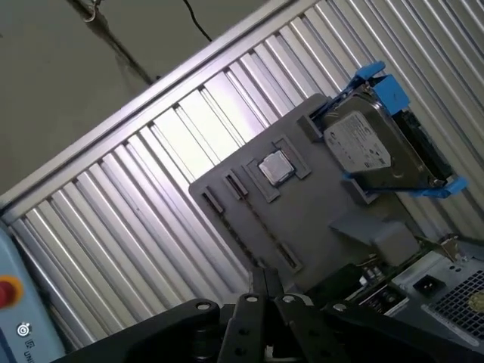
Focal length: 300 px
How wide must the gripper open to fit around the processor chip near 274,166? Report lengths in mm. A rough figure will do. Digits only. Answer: 33
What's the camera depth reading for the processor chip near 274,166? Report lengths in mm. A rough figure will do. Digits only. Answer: 359
